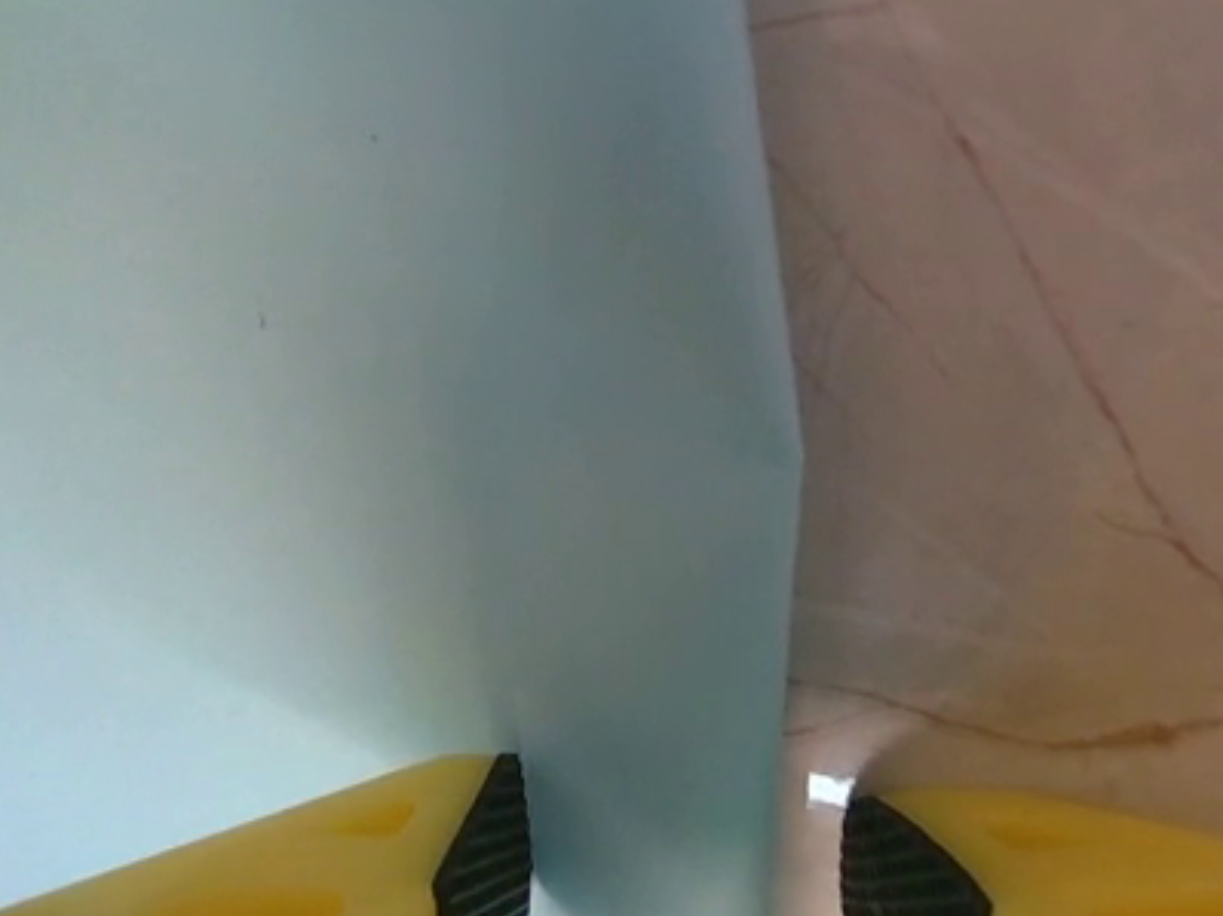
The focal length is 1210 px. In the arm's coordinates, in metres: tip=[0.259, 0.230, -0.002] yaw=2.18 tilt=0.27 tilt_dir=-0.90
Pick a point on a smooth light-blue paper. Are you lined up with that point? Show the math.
Smooth light-blue paper: pixel (255, 310)
Going straight down, the gripper lands at: (712, 813)
Gap right in the picture ≈ -0.030 m
Gap up in the picture ≈ 0.041 m
Picture right, in the arm's axes = (cos(yaw), sin(yaw)) = (cos(2.18), sin(2.18)) = (-0.572, 0.820)
Picture up, in the arm's axes = (-sin(yaw), cos(yaw)) = (-0.820, -0.572)
Move = gap right × picture right + gap up × picture up = -0.030 × (-0.572, 0.820) + 0.041 × (-0.820, -0.572) = (-0.016, -0.048) m
Target = tip + move = (0.259, 0.230) + (-0.016, -0.048) = (0.243, 0.182) m
Distance to move = √((-0.016)² + (-0.048)²) = 0.051 m
Lined up (within 0.02 m)? 0.051 ≥ 0.02, so no
